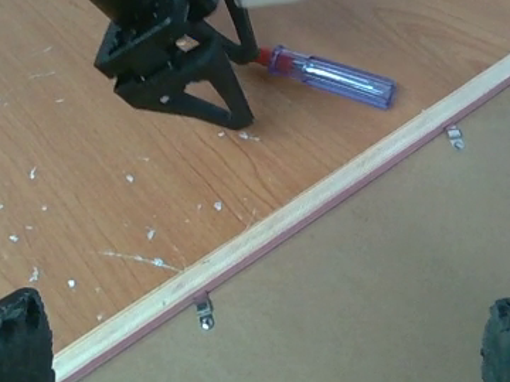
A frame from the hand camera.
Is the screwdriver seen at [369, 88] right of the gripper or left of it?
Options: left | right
right
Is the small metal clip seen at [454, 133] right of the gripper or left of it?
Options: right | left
right
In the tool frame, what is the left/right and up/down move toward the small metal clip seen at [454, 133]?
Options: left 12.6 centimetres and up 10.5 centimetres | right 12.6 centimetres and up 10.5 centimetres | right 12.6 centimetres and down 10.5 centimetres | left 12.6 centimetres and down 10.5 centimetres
right 12.6 centimetres and down 10.5 centimetres
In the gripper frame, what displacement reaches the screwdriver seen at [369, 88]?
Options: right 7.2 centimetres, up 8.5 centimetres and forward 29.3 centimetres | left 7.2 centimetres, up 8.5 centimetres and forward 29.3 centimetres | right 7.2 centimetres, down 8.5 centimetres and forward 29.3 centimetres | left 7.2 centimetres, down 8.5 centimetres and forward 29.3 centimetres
right 7.2 centimetres, down 8.5 centimetres and forward 29.3 centimetres
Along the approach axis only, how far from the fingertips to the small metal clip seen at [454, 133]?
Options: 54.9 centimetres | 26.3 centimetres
26.3 centimetres
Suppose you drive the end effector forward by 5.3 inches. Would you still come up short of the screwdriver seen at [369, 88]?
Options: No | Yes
Yes
